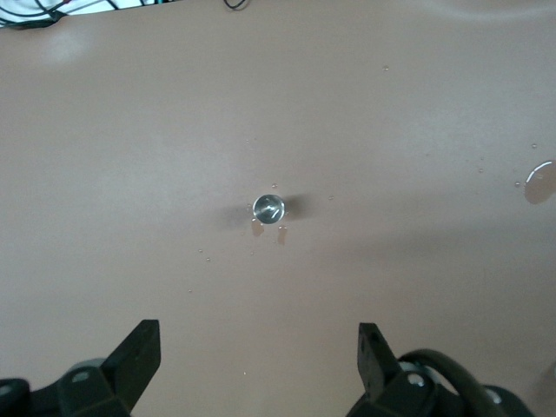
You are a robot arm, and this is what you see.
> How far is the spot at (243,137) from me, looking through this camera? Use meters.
roughly 0.643 m
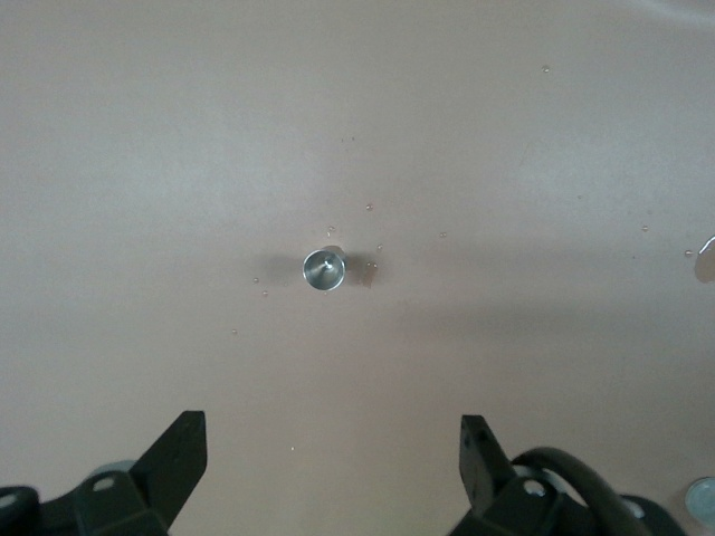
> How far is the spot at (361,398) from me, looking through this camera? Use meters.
roughly 0.649 m
